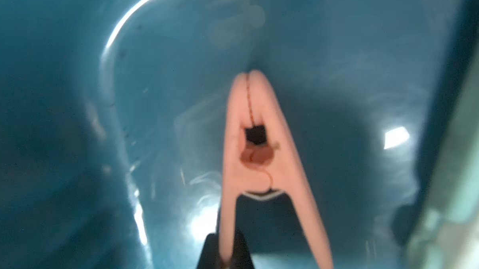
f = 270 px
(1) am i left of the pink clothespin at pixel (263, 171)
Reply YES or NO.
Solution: YES
